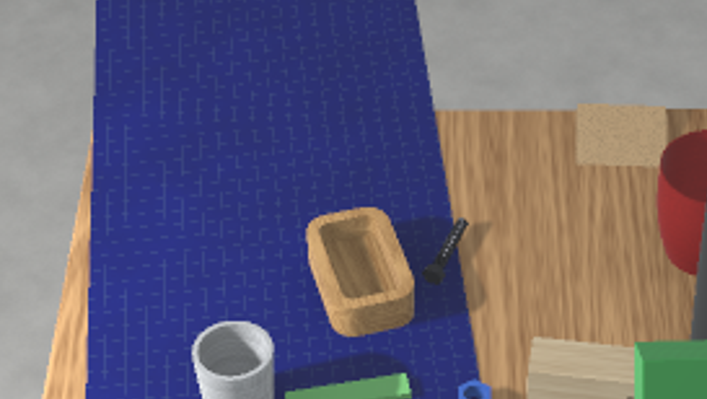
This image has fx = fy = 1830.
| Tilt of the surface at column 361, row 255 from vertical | 90 deg |
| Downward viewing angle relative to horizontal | 43 deg |
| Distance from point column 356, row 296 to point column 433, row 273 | 51mm |
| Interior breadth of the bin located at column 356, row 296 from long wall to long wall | 37mm |
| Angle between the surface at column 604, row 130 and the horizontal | 11 deg |
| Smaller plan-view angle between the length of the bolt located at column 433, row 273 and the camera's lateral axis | 66 deg |
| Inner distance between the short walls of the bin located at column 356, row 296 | 69mm |
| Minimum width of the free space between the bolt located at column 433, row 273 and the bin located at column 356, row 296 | 11mm |
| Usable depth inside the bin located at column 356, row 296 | 18mm |
